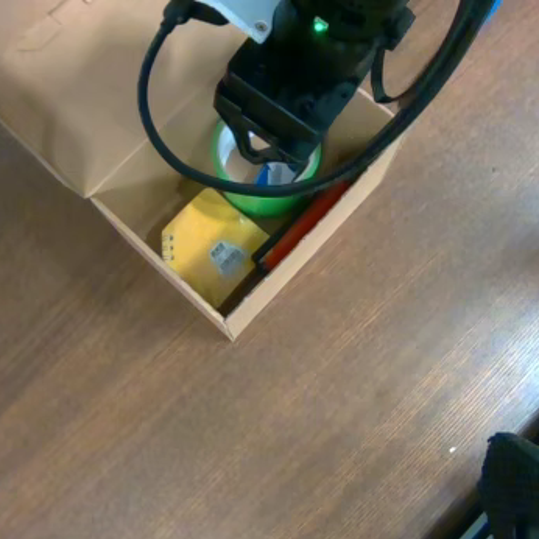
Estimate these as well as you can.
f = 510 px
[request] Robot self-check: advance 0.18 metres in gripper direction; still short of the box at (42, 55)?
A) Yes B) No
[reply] A)
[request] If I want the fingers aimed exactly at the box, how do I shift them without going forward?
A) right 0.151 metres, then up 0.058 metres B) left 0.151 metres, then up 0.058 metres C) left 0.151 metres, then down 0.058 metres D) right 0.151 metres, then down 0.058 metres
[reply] B)
